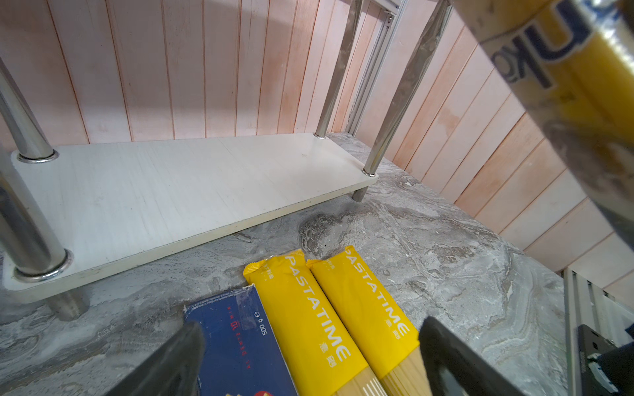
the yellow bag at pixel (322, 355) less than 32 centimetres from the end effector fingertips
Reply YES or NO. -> YES.
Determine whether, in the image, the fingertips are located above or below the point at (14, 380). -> Above.
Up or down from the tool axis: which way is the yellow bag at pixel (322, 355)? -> down
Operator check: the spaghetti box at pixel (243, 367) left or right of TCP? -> left
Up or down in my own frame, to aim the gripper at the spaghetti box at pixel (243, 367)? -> down
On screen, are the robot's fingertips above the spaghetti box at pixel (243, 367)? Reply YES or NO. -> YES.
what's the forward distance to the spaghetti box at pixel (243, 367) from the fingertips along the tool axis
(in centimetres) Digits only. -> 4.6
